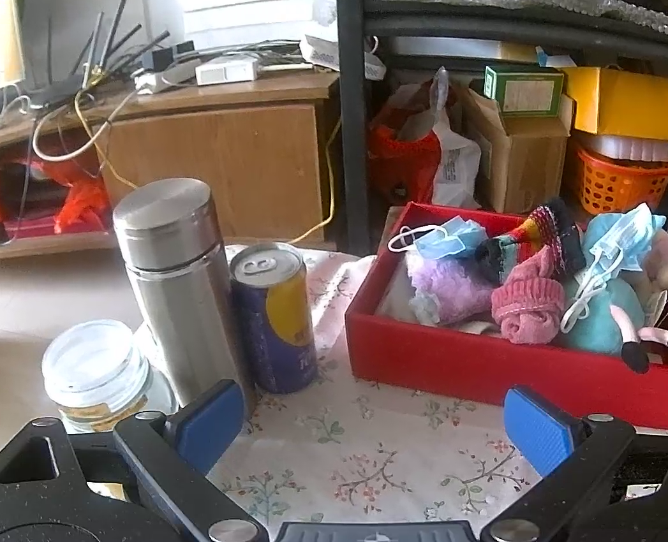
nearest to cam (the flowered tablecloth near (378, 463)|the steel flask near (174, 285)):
The steel flask.
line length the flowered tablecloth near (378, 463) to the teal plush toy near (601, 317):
7.4 inches.
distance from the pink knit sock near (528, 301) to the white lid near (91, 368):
10.5 inches.
